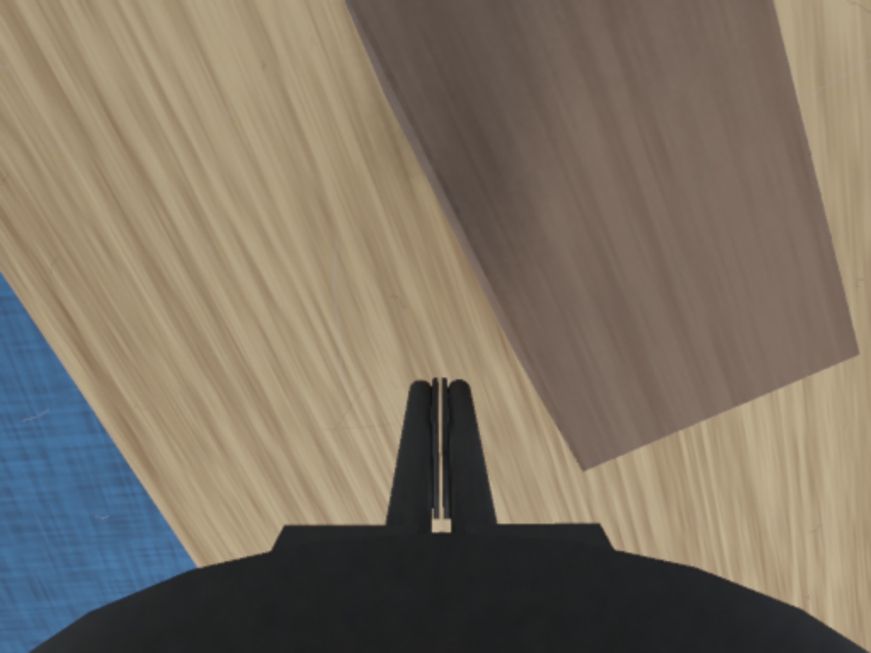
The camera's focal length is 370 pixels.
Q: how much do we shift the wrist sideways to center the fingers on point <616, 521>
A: right 2.9 in
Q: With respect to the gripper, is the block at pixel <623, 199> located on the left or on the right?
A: right
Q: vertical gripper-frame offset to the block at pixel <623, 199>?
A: up 2.0 in
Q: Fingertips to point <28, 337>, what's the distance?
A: 6.2 in
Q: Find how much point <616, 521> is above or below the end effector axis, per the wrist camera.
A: down 2.8 in
